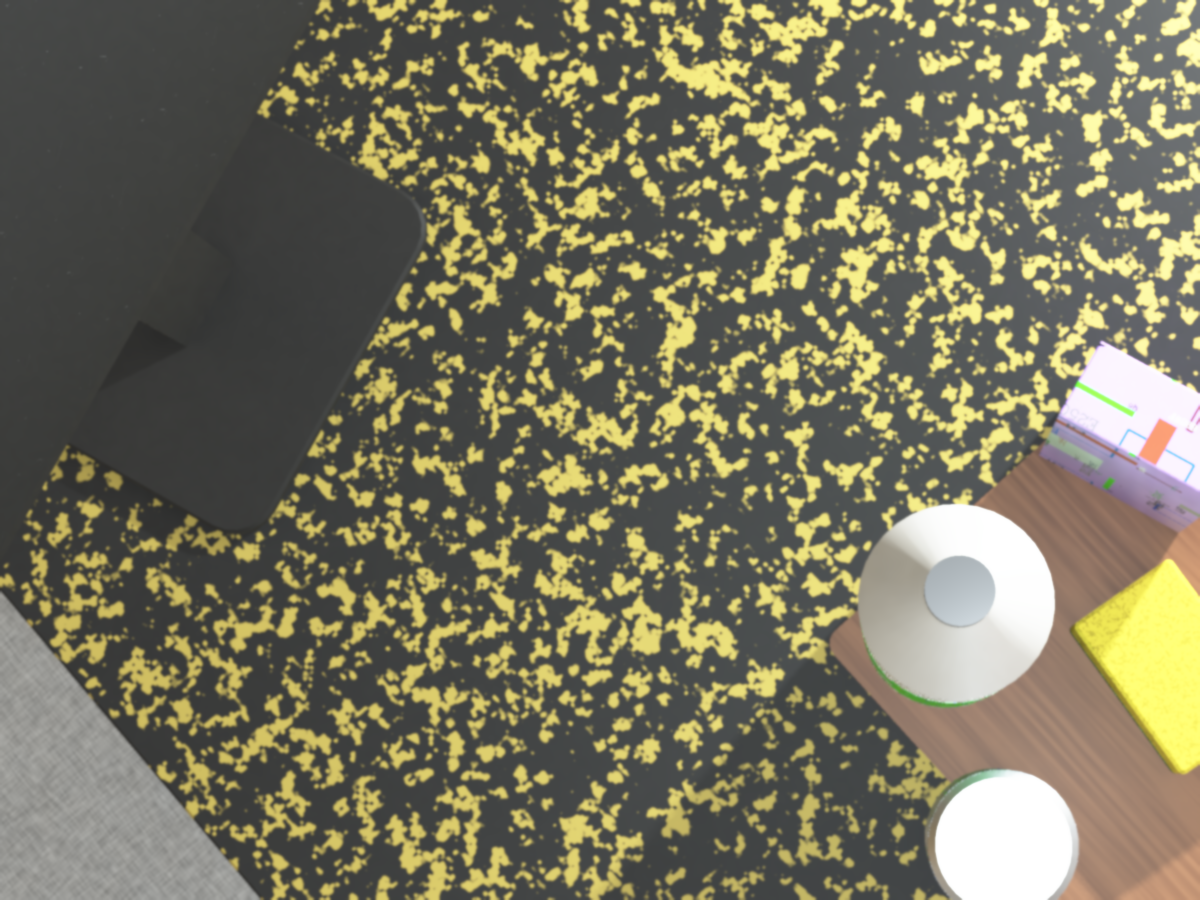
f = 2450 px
- Report the depth value at the bottle at column 954, row 605. Measure in meters.
- 1.03 m
- Report the depth value at the can at column 1001, row 838. Measure in meters.
- 1.21 m
- Report the depth value at the monitor at column 126, row 251. Measure in meters.
- 1.22 m
- Report the depth value at the sponge at column 1152, row 660. Measure in meters.
- 1.28 m
- Report the depth value at pixel column 847, row 571. Measure in meters.
- 1.35 m
- Report the depth value at pixel column 280, row 238. Measure in meters.
- 1.40 m
- How far from the camera would you say pixel column 304, row 375 is, in meters?
- 1.39 m
